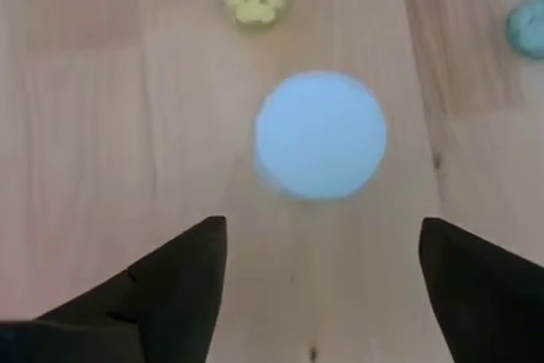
Is it the tabletop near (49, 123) or the white-capped bottle that's closer to the camera?
a) the tabletop b) the white-capped bottle
Answer: b)
